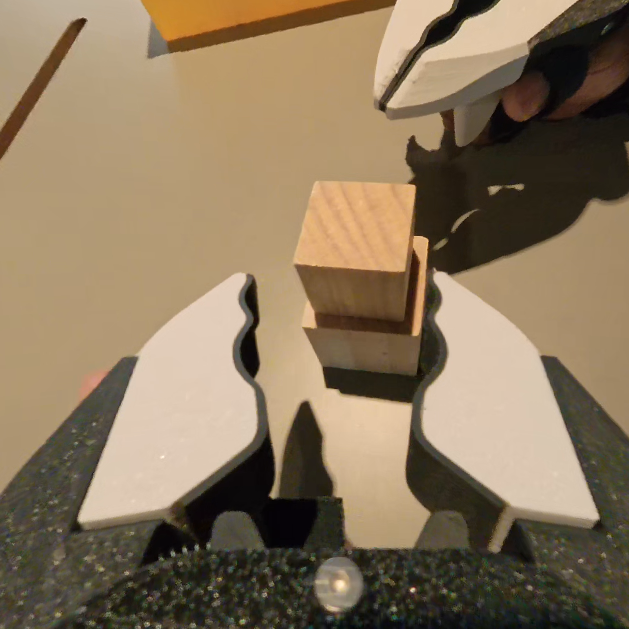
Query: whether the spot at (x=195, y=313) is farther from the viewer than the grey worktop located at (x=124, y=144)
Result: no
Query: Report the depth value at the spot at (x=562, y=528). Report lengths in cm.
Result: Estimated at 5.8 cm.
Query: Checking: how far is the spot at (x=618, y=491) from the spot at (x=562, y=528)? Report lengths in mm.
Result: 13 mm
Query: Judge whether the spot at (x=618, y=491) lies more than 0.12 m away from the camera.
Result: no
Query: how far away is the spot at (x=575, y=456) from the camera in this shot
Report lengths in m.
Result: The camera is 0.068 m from the spot at (x=575, y=456).
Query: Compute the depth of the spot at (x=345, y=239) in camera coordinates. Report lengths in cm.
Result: It's about 14.0 cm away.
